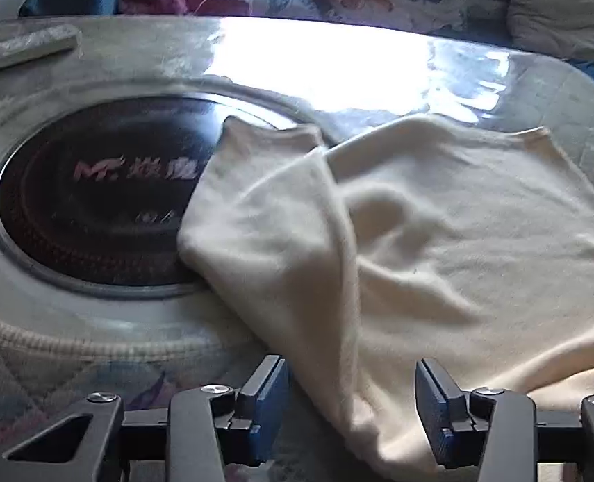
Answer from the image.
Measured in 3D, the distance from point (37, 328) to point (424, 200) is 25.0 centimeters.
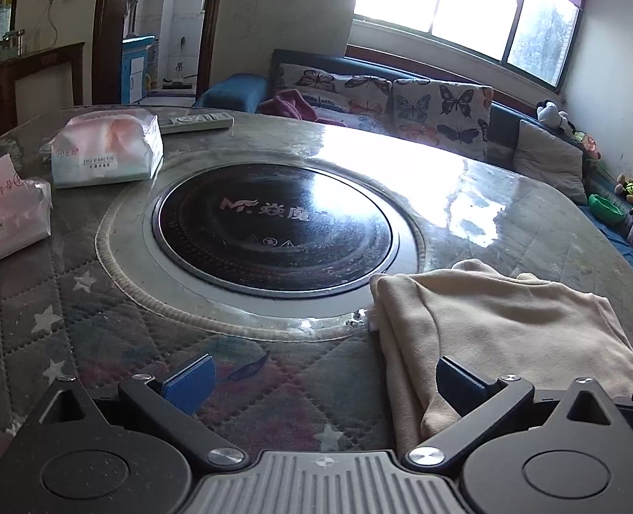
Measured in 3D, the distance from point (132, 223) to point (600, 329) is 43.9 centimeters.
